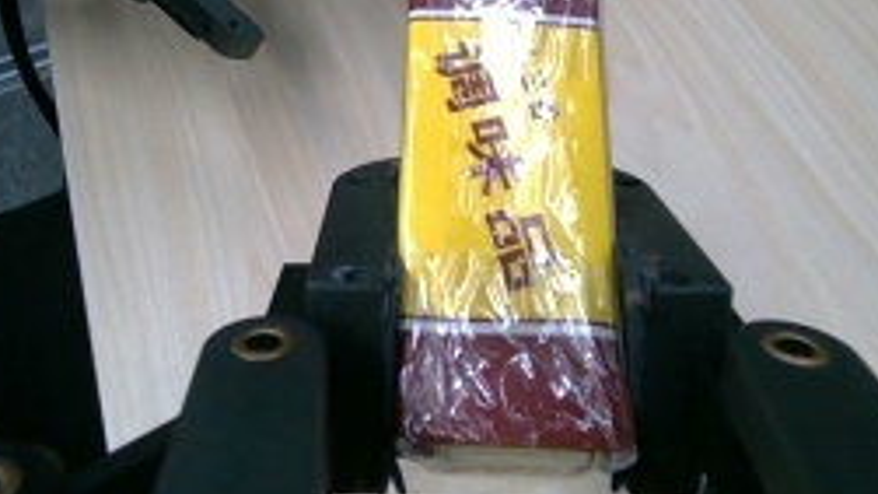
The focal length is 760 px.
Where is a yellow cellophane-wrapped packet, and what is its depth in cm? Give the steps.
Location: (515, 401)
Edges: (400, 206), (610, 206)
Span in the image = 610 - 400 = 210 px
Actual span ≈ 2.3 cm
Depth = focal length · actual span / span in the image = 760 · 2.3 / 210 = 8.3 cm
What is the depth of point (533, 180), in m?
0.086
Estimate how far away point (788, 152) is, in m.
0.306
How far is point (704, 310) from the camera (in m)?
0.074
